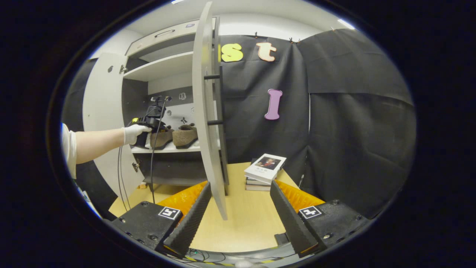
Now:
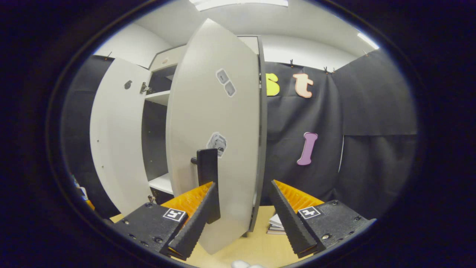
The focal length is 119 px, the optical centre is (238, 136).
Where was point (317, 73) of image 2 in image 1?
[281, 43]
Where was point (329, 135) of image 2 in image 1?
[295, 93]
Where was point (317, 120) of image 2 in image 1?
[281, 80]
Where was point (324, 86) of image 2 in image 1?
[287, 52]
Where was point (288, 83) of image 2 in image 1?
[251, 50]
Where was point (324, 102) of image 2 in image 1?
[288, 65]
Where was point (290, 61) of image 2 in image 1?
[255, 33]
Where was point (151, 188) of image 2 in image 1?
[133, 154]
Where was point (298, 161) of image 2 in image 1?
[266, 116]
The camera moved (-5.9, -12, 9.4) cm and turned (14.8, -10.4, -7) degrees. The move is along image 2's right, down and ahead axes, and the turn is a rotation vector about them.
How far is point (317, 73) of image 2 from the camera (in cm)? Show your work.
Match in image 1: (281, 43)
Lens distortion: too large to triangulate
Depth ≈ 82.3 cm
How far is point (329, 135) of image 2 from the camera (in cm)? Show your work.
Match in image 1: (295, 93)
Lens distortion: too large to triangulate
Depth ≈ 78.6 cm
